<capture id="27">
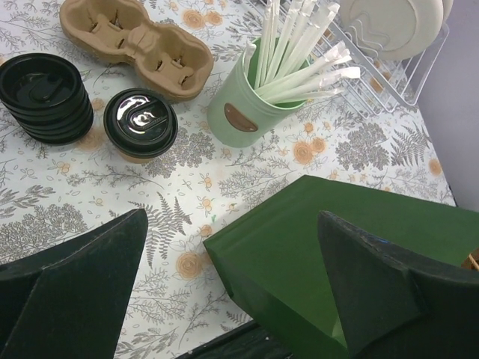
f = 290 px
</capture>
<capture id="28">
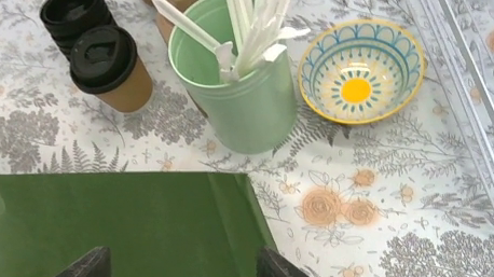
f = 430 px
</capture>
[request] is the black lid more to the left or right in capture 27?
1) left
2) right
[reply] 1) left
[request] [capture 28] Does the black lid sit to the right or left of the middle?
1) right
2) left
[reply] 2) left
